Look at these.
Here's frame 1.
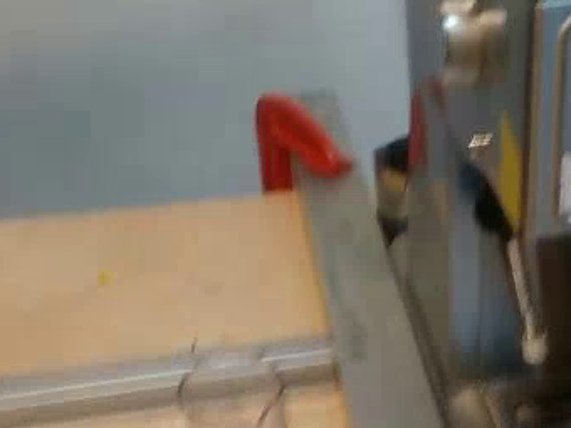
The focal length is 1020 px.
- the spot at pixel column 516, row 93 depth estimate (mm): 363
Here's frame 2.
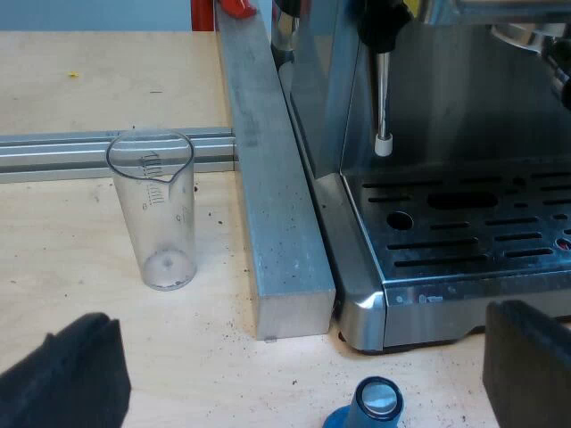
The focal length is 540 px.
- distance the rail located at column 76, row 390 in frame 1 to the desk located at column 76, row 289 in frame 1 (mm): 137
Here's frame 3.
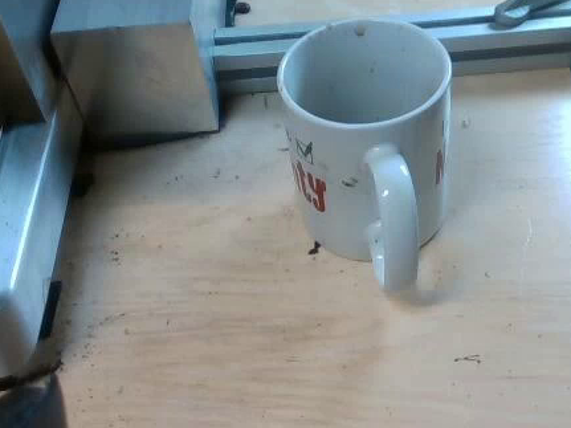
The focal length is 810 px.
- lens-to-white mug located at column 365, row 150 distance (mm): 368
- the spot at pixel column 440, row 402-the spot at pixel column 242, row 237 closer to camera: spot at pixel column 440, row 402
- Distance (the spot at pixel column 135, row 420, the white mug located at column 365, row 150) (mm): 165
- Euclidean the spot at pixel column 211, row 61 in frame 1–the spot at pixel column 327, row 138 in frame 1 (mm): 369
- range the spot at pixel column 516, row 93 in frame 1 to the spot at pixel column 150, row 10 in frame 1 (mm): 796
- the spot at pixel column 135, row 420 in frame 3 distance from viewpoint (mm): 383
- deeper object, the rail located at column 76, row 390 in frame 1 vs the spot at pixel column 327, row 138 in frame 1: spot at pixel column 327, row 138 in frame 1
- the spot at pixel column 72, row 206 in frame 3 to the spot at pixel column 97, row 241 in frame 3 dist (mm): 36
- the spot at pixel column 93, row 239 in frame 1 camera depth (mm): 824
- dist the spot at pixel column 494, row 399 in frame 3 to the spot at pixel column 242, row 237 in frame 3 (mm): 167
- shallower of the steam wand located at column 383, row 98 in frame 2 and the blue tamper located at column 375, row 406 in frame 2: blue tamper
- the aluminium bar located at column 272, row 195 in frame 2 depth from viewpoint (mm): 398
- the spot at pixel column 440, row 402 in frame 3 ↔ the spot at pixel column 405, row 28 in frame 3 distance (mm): 188
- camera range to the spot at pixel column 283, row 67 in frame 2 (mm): 524
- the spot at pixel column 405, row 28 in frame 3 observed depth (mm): 414
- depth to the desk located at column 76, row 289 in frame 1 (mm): 765
